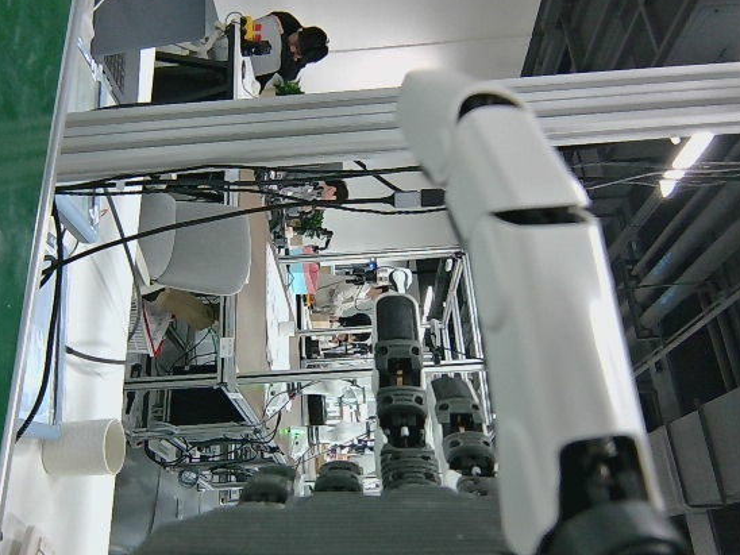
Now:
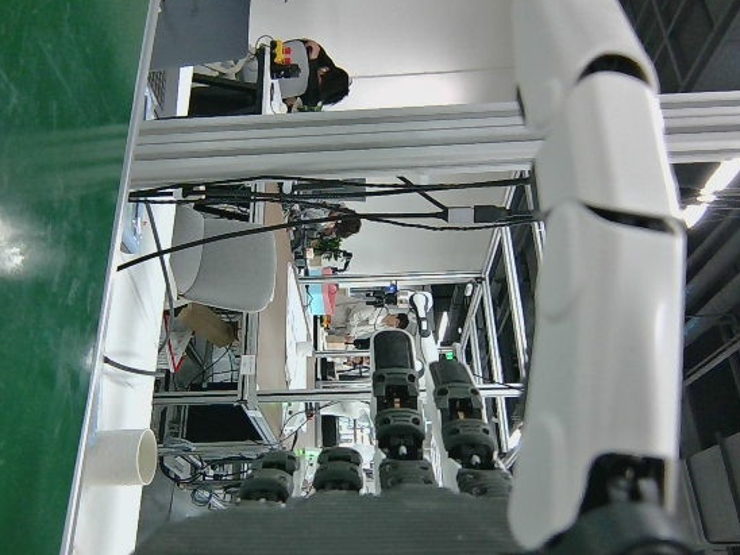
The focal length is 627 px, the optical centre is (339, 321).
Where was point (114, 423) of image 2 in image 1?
[82, 413]
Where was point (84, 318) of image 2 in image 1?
[2, 322]
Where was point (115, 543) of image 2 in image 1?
[89, 533]
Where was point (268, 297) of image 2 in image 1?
[243, 280]
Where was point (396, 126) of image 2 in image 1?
[338, 111]
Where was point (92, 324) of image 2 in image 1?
[13, 328]
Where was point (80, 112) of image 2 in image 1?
out of view
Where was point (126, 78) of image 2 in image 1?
[45, 74]
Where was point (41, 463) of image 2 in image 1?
out of view
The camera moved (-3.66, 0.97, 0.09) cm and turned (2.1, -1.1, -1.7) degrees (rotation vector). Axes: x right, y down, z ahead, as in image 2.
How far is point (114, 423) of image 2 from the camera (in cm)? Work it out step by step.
Match in image 1: (82, 413)
Lens distortion: small
Corrected for the turn = (82, 413) rotated by (-2.1, 1.1, 1.7) degrees = (92, 428)
Parallax in x = 92 - 114 = -22 px
Pixels from centre = 92 - 339 = -247 px
Depth = (focal length * move right - pixels from centre * move ahead) / parallax = (627 * (-3.66) - (-247) * 0.09) / (-22) = (-2294.82 - (-22.23)) / (-22) = -2272.59 / (-22) = 103.3 cm
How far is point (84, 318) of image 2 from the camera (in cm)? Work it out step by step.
Match in image 1: (2, 322)
Lens distortion: small
Corrected for the turn = (2, 322) rotated by (-2.1, 1.1, 1.7) degrees = (17, 335)
Parallax in x = 17 - 84 = -67 px
Pixels from centre = 17 - 339 = -322 px
Depth = (focal length * move right - pixels from centre * move ahead) / parallax = (627 * (-3.66) - (-322) * 0.09) / (-67) = (-2294.82 - (-28.98)) / (-67) = -2265.84 / (-67) = 33.8 cm
